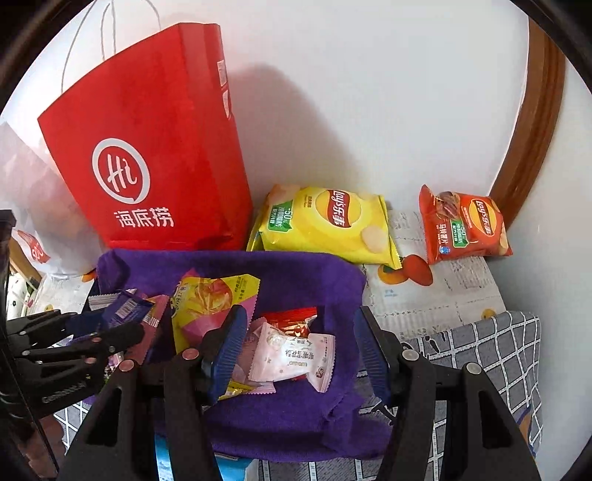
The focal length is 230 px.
1. what's the gap in depth from the surface at (230, 139) to the surface at (446, 139)
[meters] Number only.
0.045
2. what's the gap in depth from the surface at (330, 436) to the surface at (375, 418)
[meters] Number only.
0.026
3. what's the gap in depth from the surface at (317, 430) to the surface at (487, 204)
[meters] Number only.
0.131
4. Give me the range from the camera to the surface at (358, 201). [meters] Number only.
0.294
5. The surface at (446, 139) from the surface at (375, 418), distance (meters)? Number only.
0.375
6. Can you measure the surface at (358, 201) to the surface at (487, 204) (meters)? Number only.
0.240
7. For the log: distance between the surface at (317, 430) and the surface at (230, 139) (meters)? Number only.
0.301
